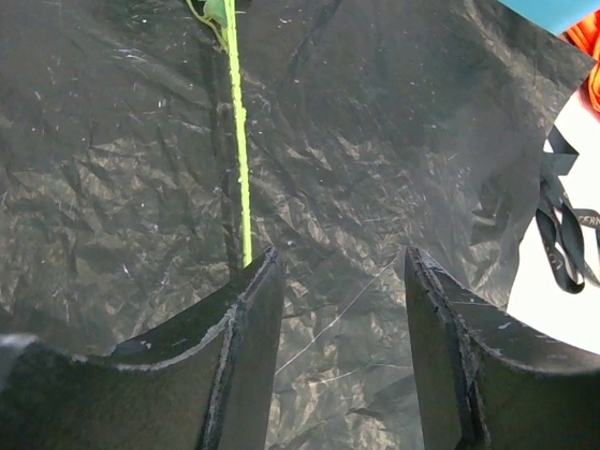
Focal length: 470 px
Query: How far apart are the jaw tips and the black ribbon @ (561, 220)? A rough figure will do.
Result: 41 cm
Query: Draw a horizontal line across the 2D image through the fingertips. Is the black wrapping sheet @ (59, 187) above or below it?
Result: Above
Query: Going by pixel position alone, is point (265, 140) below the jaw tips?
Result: No
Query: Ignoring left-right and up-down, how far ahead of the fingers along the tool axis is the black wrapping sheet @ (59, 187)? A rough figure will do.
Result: 7 cm
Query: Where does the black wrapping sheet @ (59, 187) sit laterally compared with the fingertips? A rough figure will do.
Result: Left by 14 cm
